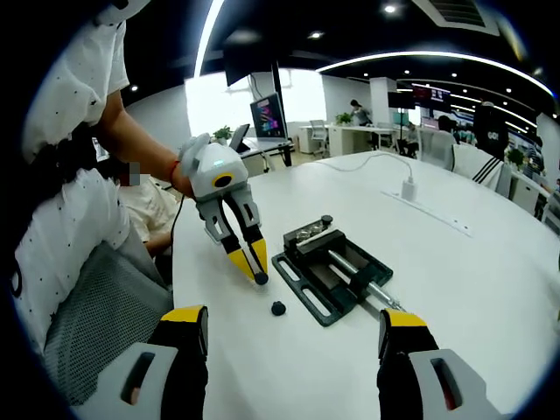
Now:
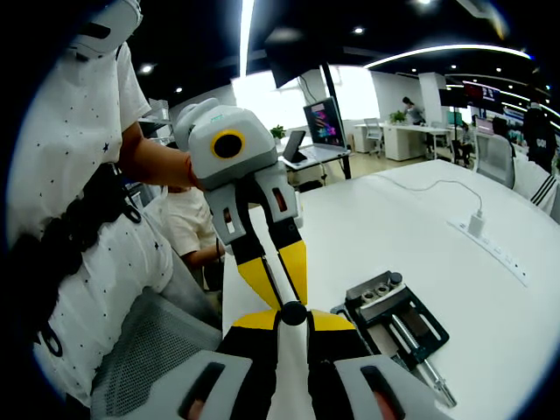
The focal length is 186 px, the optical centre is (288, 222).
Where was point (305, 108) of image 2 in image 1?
[252, 105]
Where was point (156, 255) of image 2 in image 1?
[117, 211]
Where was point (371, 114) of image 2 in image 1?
[318, 116]
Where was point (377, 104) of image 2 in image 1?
[325, 107]
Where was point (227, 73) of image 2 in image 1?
[181, 73]
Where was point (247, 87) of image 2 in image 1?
[199, 88]
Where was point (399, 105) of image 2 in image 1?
[346, 108]
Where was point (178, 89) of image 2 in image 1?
[134, 88]
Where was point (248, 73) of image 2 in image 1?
[201, 74]
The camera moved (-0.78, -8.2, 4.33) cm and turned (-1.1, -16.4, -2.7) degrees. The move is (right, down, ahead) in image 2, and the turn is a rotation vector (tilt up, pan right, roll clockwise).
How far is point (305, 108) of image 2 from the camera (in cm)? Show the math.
Match in image 1: (252, 105)
Lens distortion: too large to triangulate
Estimated depth ≈ 85.3 cm
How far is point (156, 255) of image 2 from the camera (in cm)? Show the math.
Match in image 1: (117, 211)
Lens distortion: too large to triangulate
Estimated depth ≈ 22.3 cm
